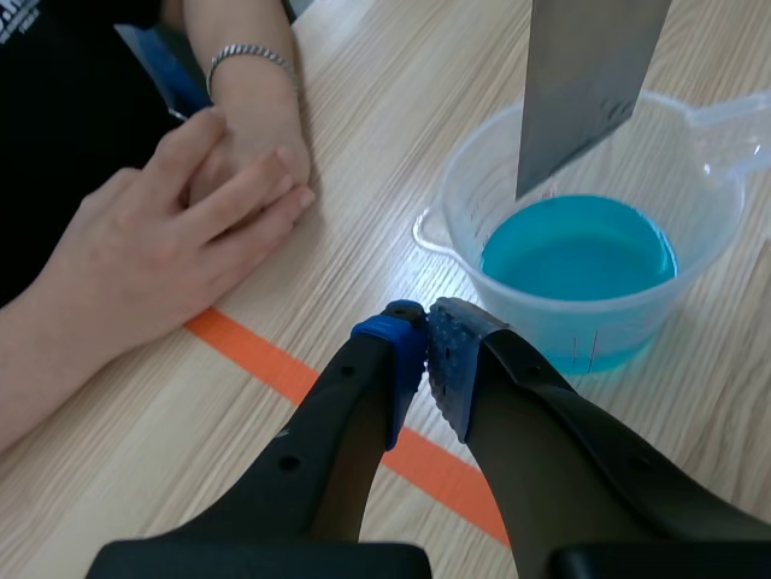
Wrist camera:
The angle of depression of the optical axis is 55 deg.
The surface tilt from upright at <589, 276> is 80 deg.
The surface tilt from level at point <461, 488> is 1 deg.
